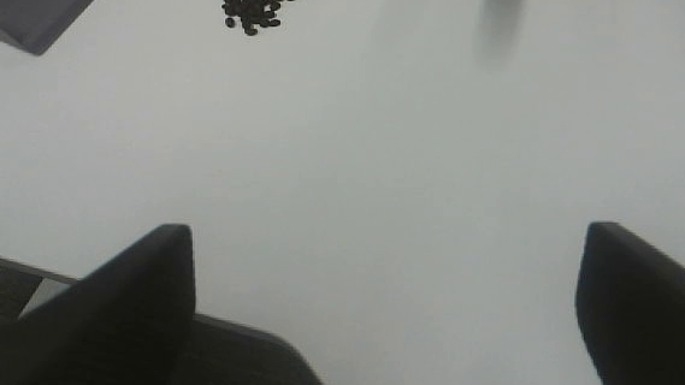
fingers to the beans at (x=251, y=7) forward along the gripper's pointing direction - 41.4 cm
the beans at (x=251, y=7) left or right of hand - left
